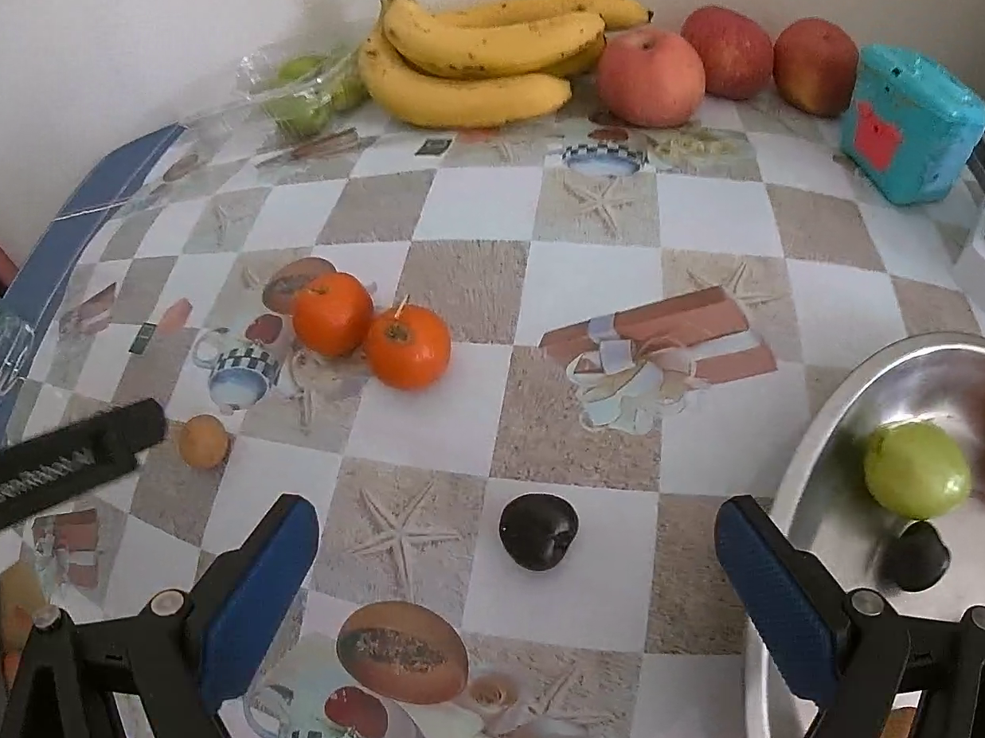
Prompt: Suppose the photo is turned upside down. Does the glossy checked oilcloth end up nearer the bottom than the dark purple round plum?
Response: Yes.

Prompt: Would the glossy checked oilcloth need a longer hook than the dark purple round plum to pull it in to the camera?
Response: Yes.

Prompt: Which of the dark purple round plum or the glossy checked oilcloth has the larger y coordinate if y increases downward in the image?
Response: The dark purple round plum.

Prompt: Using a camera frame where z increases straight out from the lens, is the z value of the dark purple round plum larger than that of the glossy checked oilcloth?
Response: No.

